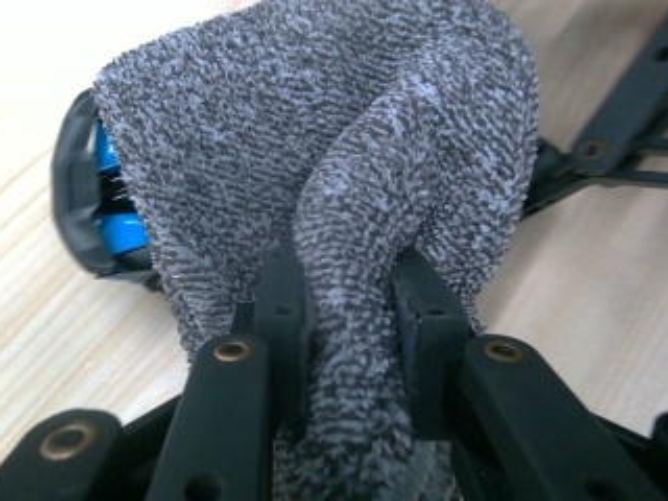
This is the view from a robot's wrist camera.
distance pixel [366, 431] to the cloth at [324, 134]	6.1cm
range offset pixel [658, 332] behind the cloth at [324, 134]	4.1cm
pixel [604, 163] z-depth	11.2cm
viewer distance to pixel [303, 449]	7.2cm
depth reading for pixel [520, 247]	15.3cm
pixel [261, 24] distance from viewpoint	10.2cm
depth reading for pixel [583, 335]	14.2cm
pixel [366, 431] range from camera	7.1cm
